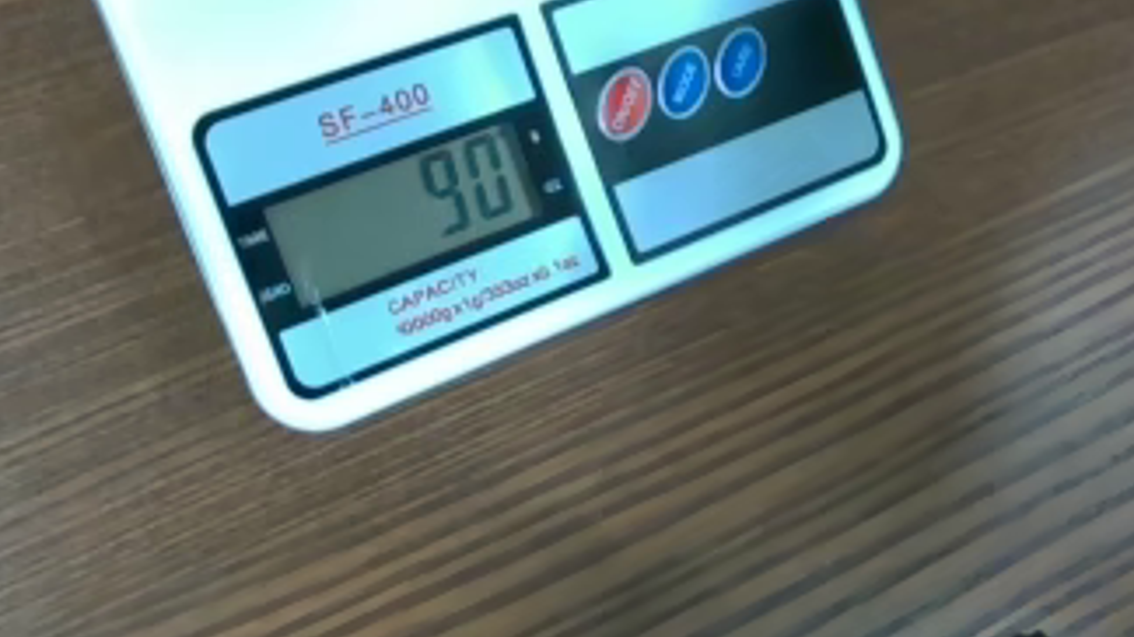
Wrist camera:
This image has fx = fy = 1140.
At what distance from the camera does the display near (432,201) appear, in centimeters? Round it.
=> 22 centimeters
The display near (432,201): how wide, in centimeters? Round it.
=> 2 centimeters
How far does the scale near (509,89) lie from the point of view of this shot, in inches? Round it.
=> 9 inches
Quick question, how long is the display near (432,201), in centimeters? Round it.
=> 5 centimeters
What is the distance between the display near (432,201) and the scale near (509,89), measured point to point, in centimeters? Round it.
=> 3 centimeters
